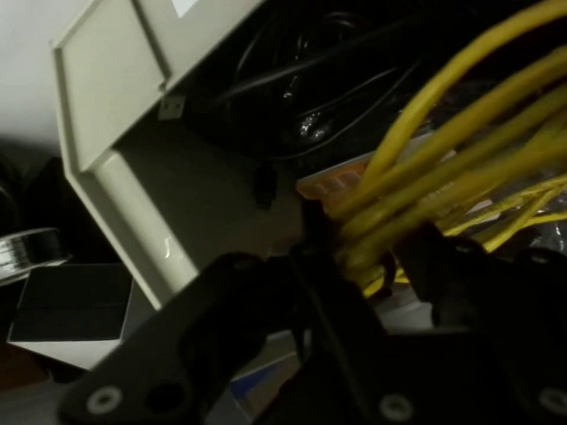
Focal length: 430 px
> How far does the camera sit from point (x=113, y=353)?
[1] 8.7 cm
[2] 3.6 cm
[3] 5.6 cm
[1]
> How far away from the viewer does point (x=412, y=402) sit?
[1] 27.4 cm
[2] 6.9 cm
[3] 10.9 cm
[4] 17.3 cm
[2]
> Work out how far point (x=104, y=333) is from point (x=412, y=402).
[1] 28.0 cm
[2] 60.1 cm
[1]
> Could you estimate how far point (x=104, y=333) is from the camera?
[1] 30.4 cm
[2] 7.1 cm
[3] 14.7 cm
[1]
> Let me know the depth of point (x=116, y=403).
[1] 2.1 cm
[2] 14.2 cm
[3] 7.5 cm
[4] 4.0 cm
[3]
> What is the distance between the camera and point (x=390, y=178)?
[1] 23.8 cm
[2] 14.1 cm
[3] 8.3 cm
[2]
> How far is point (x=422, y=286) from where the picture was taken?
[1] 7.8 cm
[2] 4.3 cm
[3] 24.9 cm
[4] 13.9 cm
[4]
